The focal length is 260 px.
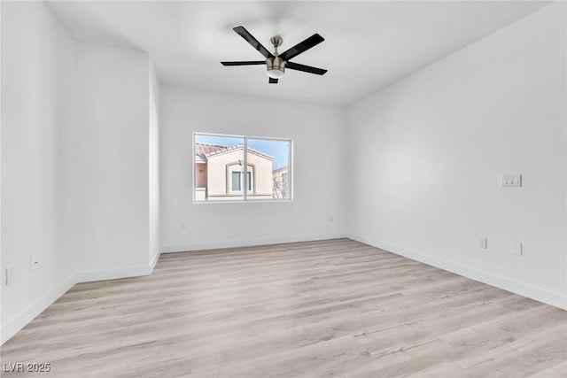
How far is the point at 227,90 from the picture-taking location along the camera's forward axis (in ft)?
14.5

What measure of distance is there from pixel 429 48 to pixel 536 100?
4.01 ft

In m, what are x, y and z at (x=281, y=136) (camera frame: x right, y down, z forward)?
(-0.04, -0.99, 4.90)

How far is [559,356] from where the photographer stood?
158 cm

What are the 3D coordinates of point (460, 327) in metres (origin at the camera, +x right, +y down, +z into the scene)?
(1.30, 1.03, 1.90)

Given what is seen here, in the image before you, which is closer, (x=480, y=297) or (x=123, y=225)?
(x=480, y=297)

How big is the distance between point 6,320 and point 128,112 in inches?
86.1

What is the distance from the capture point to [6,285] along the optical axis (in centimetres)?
180

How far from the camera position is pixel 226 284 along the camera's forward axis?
9.20 feet

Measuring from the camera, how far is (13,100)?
1.89m

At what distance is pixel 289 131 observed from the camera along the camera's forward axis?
195 inches

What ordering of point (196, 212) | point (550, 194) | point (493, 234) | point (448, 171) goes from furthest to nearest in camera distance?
point (196, 212) > point (448, 171) > point (493, 234) > point (550, 194)

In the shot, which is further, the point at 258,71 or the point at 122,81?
the point at 258,71

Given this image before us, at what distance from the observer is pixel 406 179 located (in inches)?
154

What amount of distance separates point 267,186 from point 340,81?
2215 millimetres

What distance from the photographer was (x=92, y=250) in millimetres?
2895

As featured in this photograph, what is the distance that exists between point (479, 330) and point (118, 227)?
11.7 ft

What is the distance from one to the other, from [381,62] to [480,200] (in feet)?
6.80

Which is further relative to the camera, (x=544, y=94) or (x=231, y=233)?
(x=231, y=233)

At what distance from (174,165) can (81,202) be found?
154cm

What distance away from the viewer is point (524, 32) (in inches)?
97.6

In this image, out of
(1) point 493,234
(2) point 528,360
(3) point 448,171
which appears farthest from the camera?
(3) point 448,171

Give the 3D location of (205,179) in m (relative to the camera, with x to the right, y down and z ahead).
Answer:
(-1.37, -0.17, 4.51)
